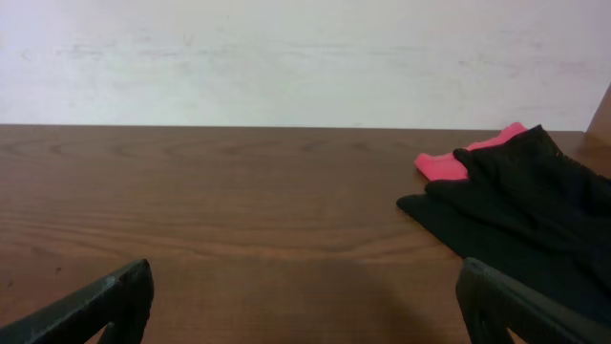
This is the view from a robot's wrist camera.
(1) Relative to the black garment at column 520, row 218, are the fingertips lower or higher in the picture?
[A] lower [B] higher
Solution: A
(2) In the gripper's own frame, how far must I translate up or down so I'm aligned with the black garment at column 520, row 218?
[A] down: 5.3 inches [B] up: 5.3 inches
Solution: A
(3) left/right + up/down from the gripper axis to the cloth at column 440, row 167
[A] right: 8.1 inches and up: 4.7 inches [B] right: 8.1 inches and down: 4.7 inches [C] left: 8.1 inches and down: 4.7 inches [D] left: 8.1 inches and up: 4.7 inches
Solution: B
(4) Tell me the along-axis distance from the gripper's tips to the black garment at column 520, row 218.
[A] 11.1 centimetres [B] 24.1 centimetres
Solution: B
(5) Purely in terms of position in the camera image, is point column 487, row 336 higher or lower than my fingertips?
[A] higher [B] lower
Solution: B
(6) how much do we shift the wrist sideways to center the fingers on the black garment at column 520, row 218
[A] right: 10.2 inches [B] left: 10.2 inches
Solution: A
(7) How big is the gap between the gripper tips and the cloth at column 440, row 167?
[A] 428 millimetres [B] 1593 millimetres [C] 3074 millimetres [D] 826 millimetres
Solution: A
